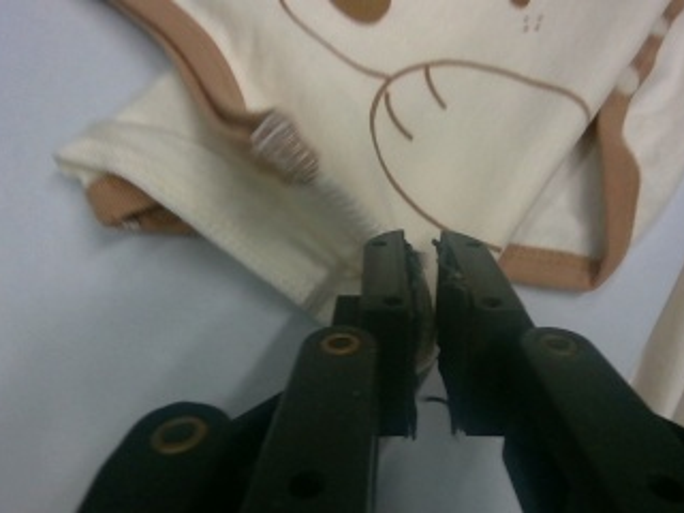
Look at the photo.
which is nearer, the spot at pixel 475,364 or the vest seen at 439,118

That's the spot at pixel 475,364.

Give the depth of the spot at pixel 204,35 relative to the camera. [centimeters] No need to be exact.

The camera is 13 centimeters from the spot at pixel 204,35.

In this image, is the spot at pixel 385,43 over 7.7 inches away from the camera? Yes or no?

No

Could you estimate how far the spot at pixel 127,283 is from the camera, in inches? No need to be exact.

Its depth is about 4 inches.

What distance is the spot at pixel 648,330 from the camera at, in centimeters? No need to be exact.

11 centimeters or so.

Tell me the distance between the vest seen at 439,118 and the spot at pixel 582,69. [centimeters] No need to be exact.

~4 centimeters

